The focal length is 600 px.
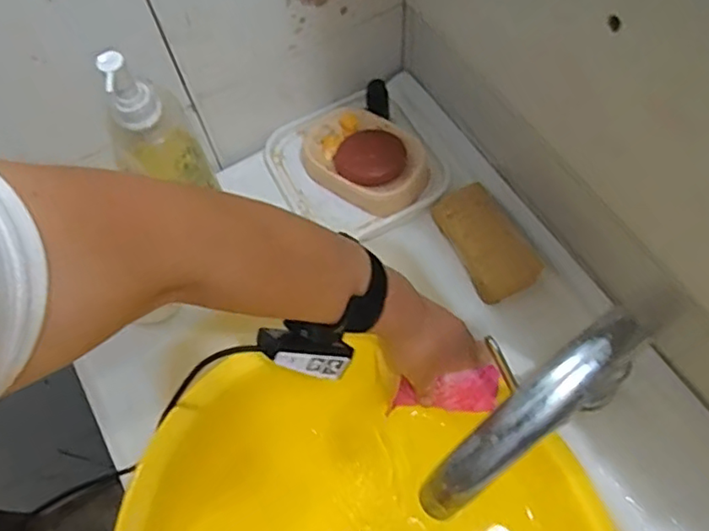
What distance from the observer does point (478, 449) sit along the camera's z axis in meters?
0.266

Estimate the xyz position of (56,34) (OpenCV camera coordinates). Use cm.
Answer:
(-23.2, -18.0, 46.7)

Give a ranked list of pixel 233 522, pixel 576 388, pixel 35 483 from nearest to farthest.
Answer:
1. pixel 576 388
2. pixel 233 522
3. pixel 35 483

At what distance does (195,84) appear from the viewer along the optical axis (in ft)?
1.909

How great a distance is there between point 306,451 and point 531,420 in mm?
352

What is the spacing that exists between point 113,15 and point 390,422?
44.3cm

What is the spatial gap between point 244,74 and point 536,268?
0.342 meters

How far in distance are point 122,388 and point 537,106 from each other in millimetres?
515

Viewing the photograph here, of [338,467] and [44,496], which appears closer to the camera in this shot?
[338,467]

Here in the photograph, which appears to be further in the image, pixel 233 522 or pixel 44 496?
pixel 44 496

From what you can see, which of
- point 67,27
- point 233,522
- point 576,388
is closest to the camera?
point 576,388

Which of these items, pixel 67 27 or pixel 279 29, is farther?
pixel 279 29

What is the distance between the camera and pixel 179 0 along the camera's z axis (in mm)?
505

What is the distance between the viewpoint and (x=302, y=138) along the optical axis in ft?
2.199

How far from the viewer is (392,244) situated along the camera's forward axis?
0.653m

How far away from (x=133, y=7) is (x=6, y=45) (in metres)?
0.101

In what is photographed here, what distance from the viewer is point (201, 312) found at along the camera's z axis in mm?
616

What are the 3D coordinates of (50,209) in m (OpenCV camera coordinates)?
(-0.121, -0.022, 0.237)

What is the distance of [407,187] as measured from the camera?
0.610 metres

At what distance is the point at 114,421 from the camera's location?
0.602 meters

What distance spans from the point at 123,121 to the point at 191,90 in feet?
0.414

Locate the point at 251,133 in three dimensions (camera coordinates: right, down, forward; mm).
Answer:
(-114, -146, 662)

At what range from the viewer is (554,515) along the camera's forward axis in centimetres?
52.2
